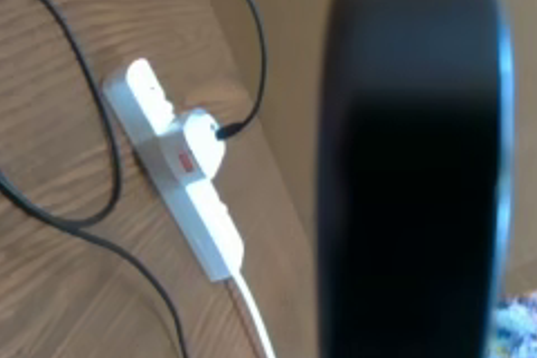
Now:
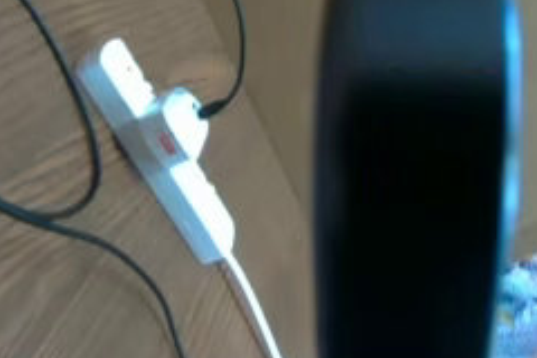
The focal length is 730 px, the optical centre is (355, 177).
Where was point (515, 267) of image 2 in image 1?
[513, 303]
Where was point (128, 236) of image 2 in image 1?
[144, 248]
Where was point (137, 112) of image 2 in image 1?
[158, 130]
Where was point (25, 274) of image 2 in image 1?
[48, 277]
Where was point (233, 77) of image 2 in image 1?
[250, 103]
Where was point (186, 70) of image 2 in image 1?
[204, 92]
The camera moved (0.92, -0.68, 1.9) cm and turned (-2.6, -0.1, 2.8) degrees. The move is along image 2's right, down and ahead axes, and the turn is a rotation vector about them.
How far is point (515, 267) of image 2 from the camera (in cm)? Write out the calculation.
In image 1: (513, 303)
Lens distortion: small
Corrected for the turn = (513, 303) rotated by (2.6, 0.1, -2.8) degrees = (518, 261)
Parallax in y = 261 - 267 = -6 px, too small to triangulate
Depth by eye ~ 106.5 cm
